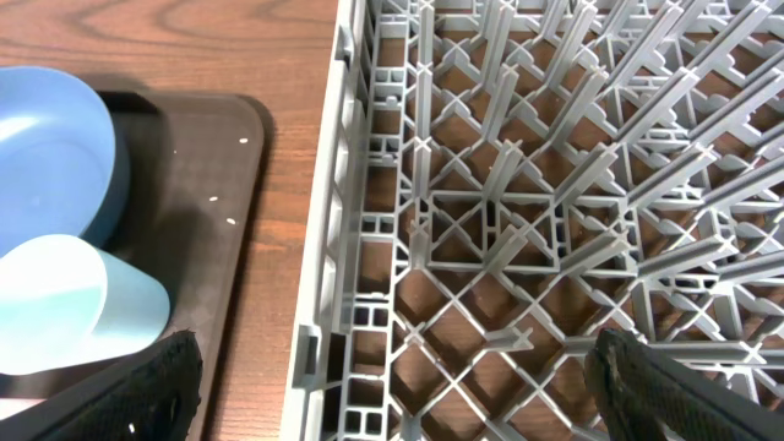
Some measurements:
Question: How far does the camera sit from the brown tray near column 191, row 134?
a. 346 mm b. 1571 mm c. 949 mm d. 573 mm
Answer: a. 346 mm

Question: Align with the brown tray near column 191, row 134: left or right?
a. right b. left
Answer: b. left

